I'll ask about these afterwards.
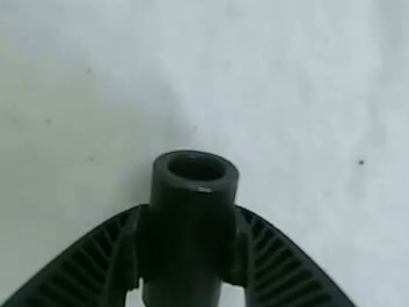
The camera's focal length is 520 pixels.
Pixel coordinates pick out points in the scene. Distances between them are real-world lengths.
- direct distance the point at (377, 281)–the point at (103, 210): 7.5 centimeters
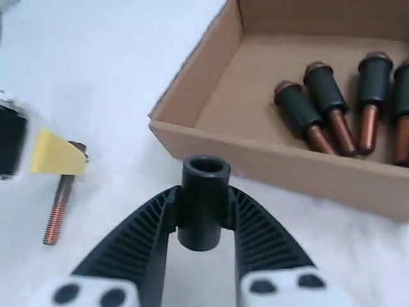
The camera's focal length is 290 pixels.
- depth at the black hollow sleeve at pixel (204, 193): 11.1 centimeters
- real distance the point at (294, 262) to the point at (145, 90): 23.8 centimeters
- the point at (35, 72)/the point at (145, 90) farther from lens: the point at (35, 72)
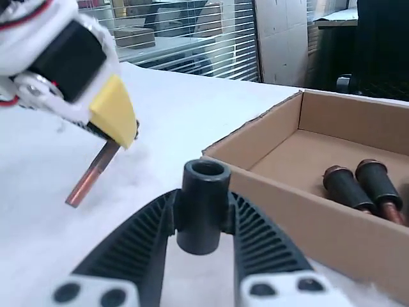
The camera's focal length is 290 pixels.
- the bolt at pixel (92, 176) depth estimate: 19.0 centimeters
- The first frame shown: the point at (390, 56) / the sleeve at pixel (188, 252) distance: 6.4 centimeters
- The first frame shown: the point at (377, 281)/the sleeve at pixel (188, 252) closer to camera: the sleeve at pixel (188, 252)
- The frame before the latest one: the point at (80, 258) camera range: 19.4 centimeters
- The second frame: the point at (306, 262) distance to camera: 8.3 centimeters
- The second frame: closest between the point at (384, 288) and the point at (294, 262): the point at (294, 262)
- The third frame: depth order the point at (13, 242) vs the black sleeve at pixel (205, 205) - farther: the point at (13, 242)
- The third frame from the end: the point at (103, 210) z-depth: 13.5 centimeters
